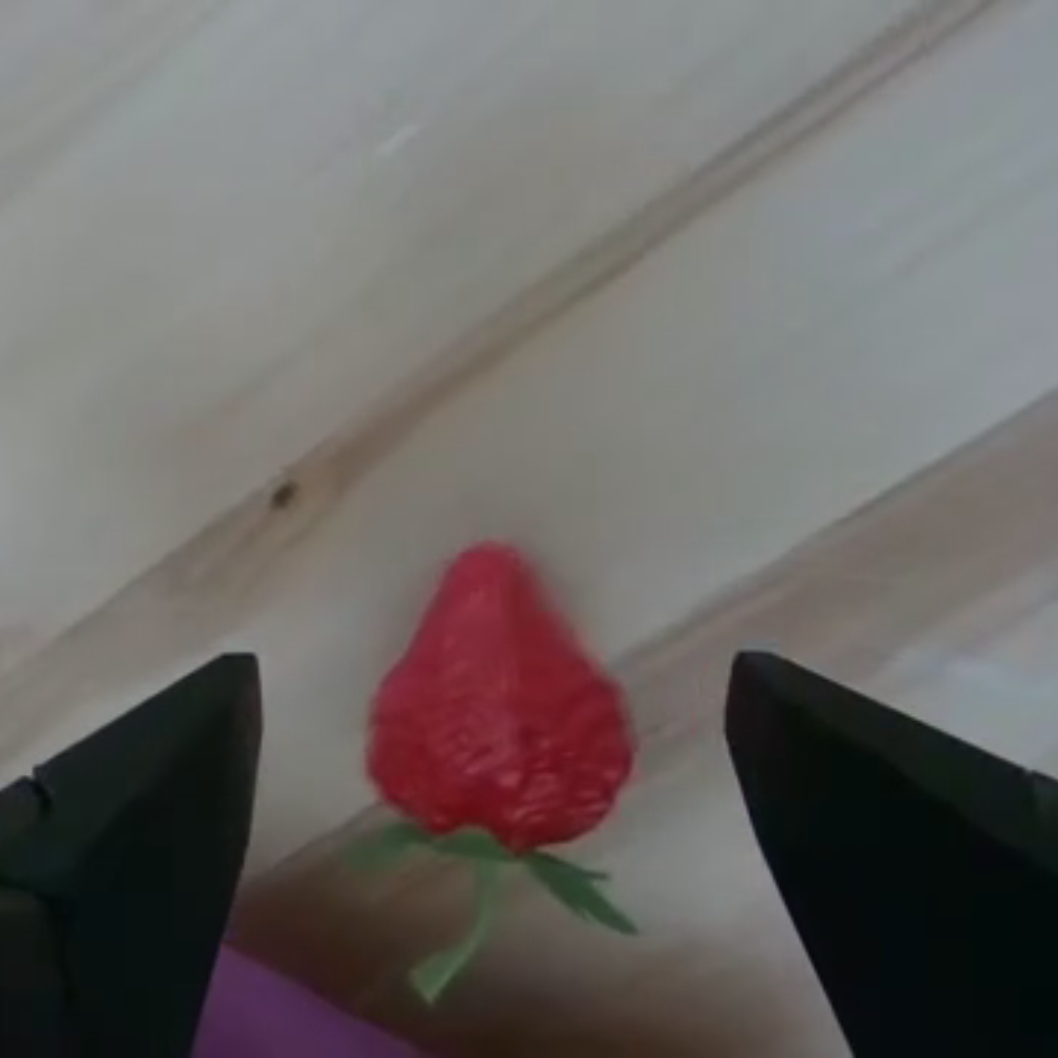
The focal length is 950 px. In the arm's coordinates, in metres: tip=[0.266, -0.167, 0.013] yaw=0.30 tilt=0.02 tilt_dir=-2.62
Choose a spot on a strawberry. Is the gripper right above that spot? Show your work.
Strawberry: at (495, 706)
Spot straight below the gripper: (504, 704)
Gap right in the image ≈ -0.001 m
Gap up in the image ≈ 0.003 m
Image right, in the arm's axes = (cos(yaw), sin(yaw)) = (cos(0.30), sin(0.30)) = (0.955, 0.296)
Image up, in the arm's axes = (-sin(yaw), cos(yaw)) = (-0.296, 0.955)
Move = gap right × image right + gap up × image up = -0.001 × (0.955, 0.296) + 0.003 × (-0.296, 0.955) = (-0.002, 0.003) m
Target = tip + move = (0.266, -0.167) + (-0.002, 0.003) = (0.264, -0.164) m
Distance to move = √((-0.002)² + 0.003²) = 0.004 m
Lined up (within 0.02 m)? 0.004 < 0.02, so yes
